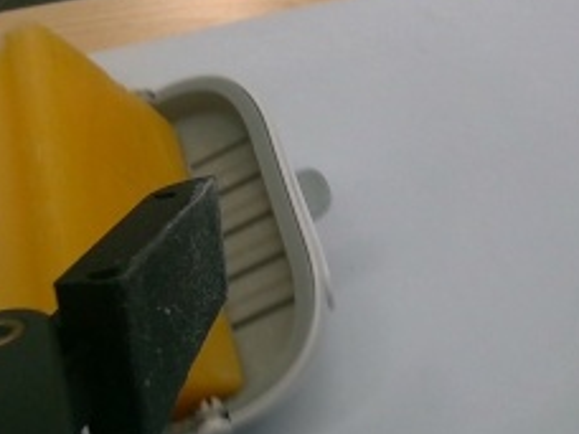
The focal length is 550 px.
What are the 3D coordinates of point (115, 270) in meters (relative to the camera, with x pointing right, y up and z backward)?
(-0.023, -0.007, -0.079)

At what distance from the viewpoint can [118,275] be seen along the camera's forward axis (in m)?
0.078

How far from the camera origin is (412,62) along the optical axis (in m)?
0.300

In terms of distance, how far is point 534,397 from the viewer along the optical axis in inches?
8.33

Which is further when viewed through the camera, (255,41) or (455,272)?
(255,41)

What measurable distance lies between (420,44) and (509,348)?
0.178 metres

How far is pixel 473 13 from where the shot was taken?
0.323 meters

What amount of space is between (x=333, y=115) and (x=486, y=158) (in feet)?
0.264

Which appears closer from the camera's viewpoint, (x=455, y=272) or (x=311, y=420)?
(x=311, y=420)

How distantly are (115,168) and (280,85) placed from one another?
125 millimetres

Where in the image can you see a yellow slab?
(59, 163)

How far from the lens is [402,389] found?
0.213 meters

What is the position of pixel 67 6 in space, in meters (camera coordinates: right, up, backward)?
(-0.120, 0.116, -0.328)

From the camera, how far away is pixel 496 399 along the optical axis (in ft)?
0.693

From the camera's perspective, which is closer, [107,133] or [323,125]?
[107,133]

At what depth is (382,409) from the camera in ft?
0.685

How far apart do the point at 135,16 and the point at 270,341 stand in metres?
0.223

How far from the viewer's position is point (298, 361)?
0.564 feet

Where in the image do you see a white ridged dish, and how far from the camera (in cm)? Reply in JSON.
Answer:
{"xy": [260, 237], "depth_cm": 20.2}
